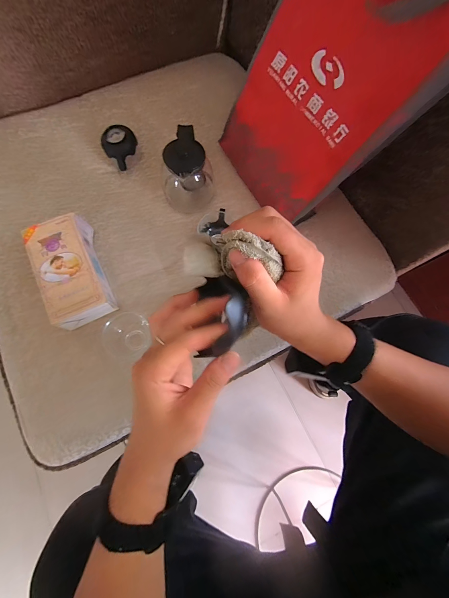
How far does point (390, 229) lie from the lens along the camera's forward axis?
52.0 cm

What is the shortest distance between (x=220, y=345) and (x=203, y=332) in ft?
0.073

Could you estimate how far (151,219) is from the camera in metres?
0.532

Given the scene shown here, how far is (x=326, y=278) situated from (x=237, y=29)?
69.5 centimetres

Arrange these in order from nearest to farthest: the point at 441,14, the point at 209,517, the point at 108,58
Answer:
the point at 441,14, the point at 108,58, the point at 209,517

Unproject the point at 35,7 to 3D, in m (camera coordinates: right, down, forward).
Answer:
(-0.390, -0.599, 0.512)

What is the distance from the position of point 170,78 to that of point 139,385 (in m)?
0.791

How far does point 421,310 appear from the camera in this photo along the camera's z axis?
35.55 inches

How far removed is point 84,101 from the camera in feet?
2.026

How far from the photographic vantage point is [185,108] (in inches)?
24.13

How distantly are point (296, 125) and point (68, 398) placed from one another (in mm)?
612

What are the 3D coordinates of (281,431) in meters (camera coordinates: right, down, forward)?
(0.180, 0.418, 0.785)

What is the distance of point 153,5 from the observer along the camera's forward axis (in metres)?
0.575

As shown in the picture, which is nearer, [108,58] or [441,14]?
[441,14]

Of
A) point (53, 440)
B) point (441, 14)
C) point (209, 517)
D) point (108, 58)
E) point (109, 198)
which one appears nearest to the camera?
point (441, 14)

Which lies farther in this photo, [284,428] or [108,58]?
[284,428]

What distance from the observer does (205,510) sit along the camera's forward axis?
71.2 centimetres

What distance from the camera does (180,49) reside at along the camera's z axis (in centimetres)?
65.8

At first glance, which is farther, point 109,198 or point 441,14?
point 109,198

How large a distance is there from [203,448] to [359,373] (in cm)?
66.6

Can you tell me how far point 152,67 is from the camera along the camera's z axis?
0.659 meters

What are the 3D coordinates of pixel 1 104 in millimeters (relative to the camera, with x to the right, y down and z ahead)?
(-518, -452, 580)

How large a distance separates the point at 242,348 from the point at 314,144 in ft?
1.216
